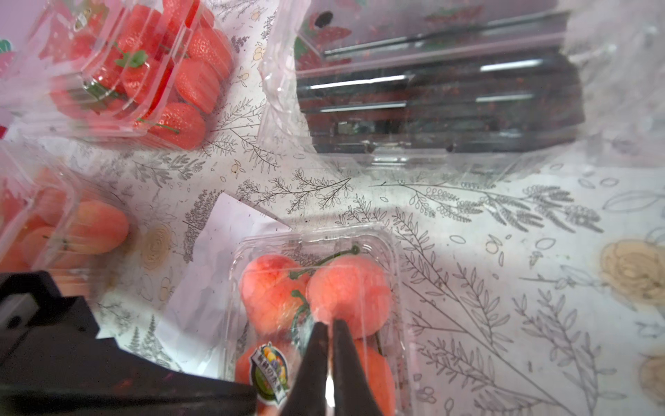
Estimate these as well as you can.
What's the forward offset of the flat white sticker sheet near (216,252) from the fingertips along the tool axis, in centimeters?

8.8 centimeters forward.

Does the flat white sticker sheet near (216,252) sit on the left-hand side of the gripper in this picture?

Yes.

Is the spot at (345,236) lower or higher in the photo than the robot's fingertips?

Higher.

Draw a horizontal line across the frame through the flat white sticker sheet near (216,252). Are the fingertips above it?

No.

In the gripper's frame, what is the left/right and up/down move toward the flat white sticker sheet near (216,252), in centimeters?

9.2 centimeters left and 2.9 centimeters down.

